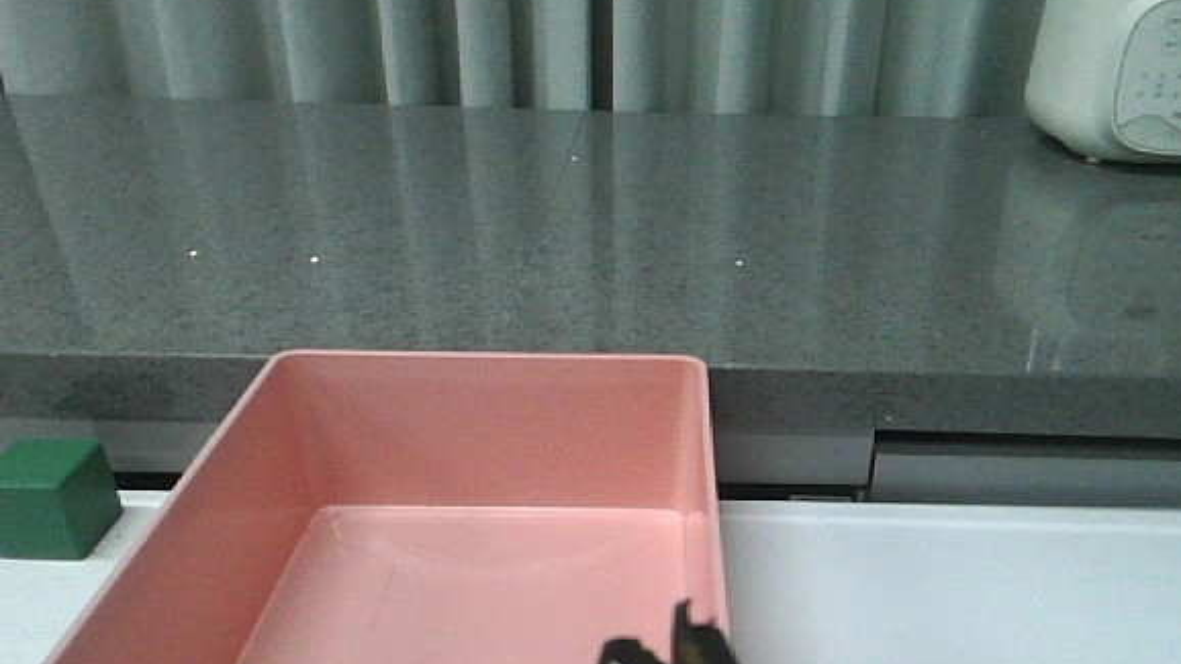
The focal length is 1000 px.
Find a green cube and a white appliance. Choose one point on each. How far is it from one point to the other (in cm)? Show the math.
Green cube: pixel (62, 505), depth ≈ 54.6 cm
White appliance: pixel (1165, 66), depth ≈ 87.6 cm
Gap across the image ≈ 84.1 cm
Depth gap = 87.6 - 54.6 = 33.0 cm
Straight-line distance = sqrt(gap across the image^2 + depth gap^2) = sqrt(84.1^2 + 33.0^2) = 90.3 cm
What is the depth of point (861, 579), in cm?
55.6
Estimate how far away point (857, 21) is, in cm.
109.6
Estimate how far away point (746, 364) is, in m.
0.583
